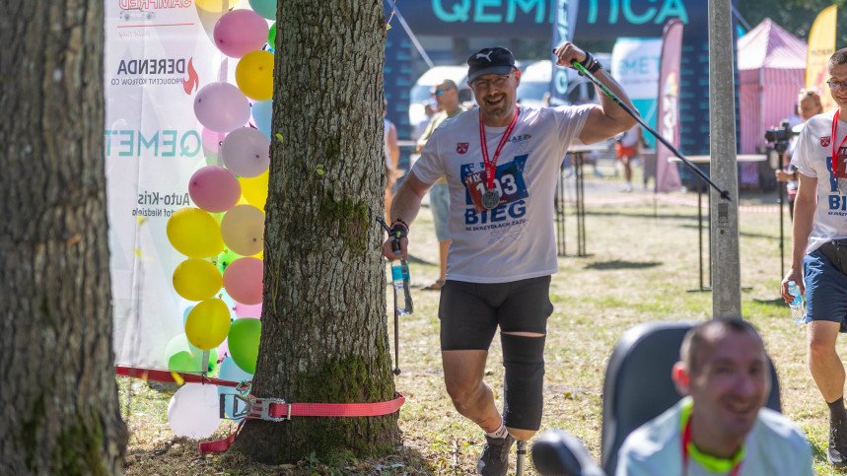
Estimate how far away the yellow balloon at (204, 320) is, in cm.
1117.2
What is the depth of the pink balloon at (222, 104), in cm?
1107.0
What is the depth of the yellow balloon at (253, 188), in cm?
1114.1
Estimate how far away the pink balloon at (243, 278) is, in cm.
1087.5
